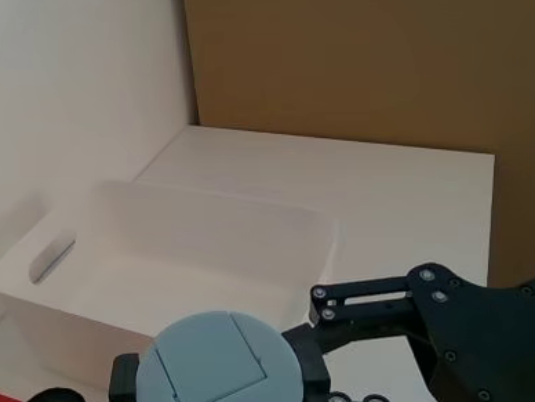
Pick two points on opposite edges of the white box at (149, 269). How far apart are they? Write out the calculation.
Physical size ~ 31.3 cm
Edge pixels: (10, 314), (324, 214)
Apparent size = sqrt((324 - 10)**2 + (314 - 214)**2) = 330 px
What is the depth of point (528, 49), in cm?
67.2
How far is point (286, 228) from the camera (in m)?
0.56
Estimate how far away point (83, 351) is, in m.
0.48
